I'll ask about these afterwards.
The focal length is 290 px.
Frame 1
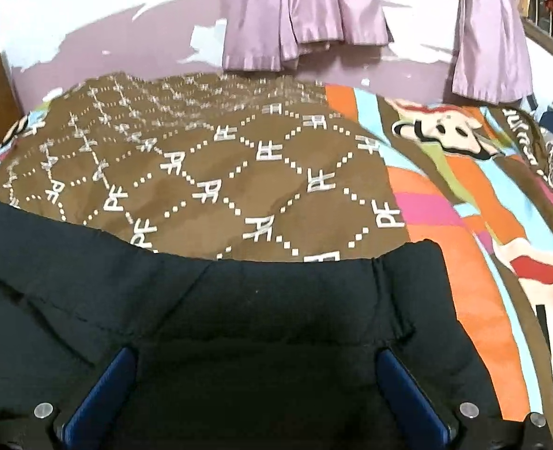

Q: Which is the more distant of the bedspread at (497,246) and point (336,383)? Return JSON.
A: {"result": "bedspread at (497,246)"}
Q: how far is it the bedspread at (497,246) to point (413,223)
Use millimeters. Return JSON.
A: {"result_mm": 150}
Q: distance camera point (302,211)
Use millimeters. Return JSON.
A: {"result_mm": 231}
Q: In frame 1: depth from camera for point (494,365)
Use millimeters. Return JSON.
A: {"result_mm": 123}
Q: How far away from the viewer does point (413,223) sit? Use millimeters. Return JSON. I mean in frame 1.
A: {"result_mm": 209}
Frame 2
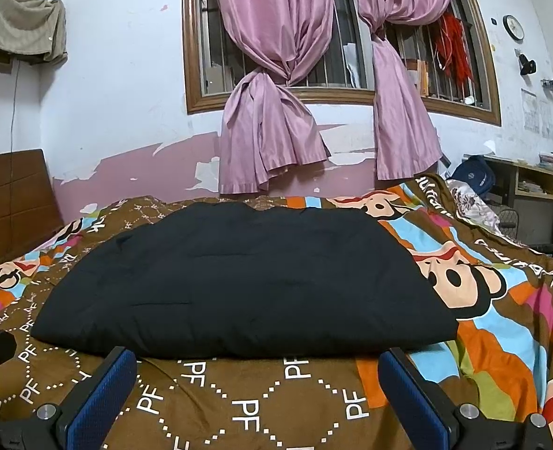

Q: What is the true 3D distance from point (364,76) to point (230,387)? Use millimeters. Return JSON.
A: {"result_mm": 1458}
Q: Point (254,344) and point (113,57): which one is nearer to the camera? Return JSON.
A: {"result": "point (254,344)"}
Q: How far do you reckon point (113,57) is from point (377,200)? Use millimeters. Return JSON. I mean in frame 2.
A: {"result_mm": 1448}
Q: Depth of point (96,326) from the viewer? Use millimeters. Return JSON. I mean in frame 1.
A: {"result_mm": 133}
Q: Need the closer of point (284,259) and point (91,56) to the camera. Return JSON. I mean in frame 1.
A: {"result": "point (284,259)"}
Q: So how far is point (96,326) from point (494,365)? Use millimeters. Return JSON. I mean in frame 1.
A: {"result_mm": 239}
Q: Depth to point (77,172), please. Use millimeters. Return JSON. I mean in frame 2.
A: {"result_mm": 1276}
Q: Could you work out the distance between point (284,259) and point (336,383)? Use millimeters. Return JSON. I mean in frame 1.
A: {"result_mm": 102}
